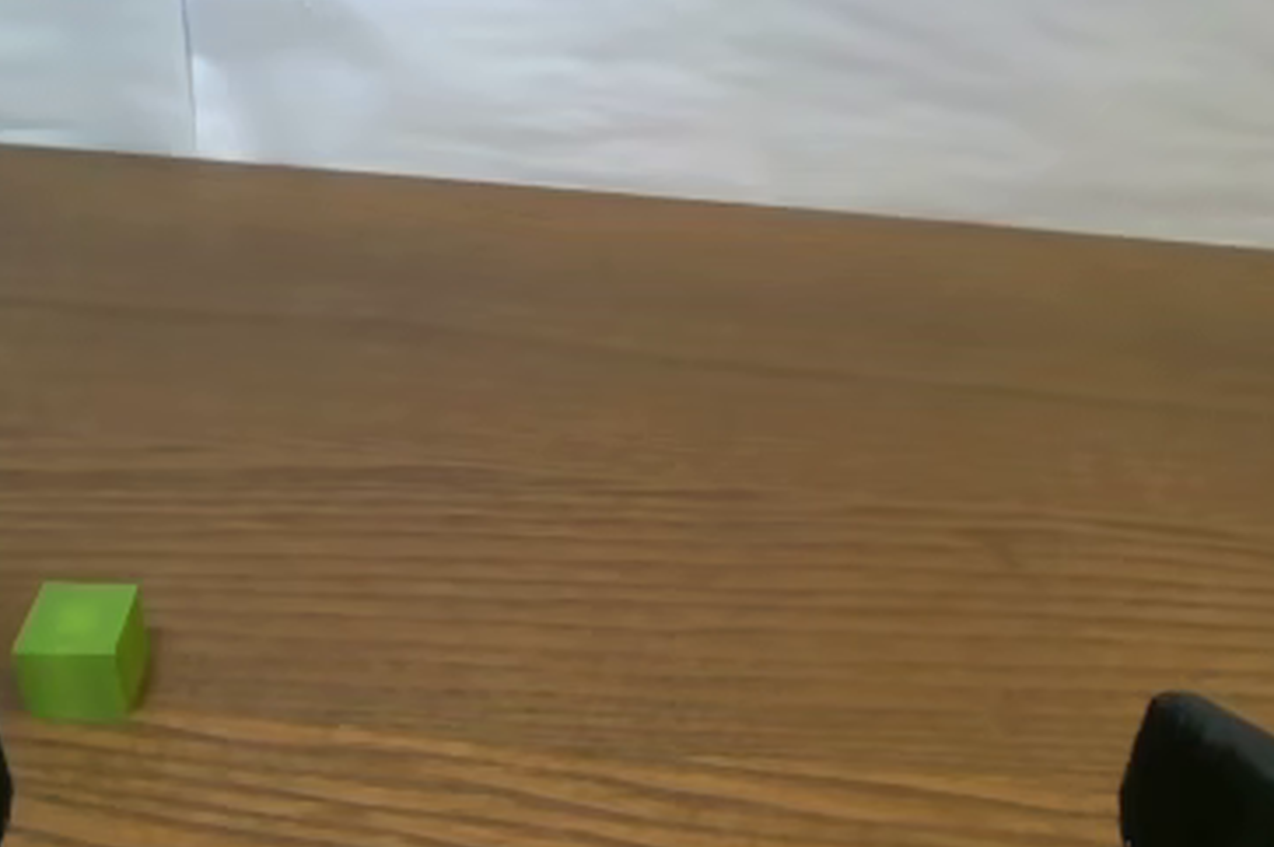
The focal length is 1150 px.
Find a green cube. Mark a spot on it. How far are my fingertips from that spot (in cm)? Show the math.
Where the fingertips would meet: pixel (561, 752), depth ≈ 9.9 cm
Green cube: pixel (82, 649), depth ≈ 29.9 cm
Ahead = object depth - fingertip depth = 29.9 - 9.9 = 20.0 cm
Right of the fingertips ≈ -12.5 cm
Down from the fingertips ≈ 3.5 cm
Distance = sqrt(ahead^2 + right^2 + down^2) = sqrt(20.0^2 + (-12.5)^2 + 3.5^2) = 23.8 cm
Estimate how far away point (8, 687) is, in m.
0.319
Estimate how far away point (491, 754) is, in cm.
30.9
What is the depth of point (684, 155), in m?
0.626
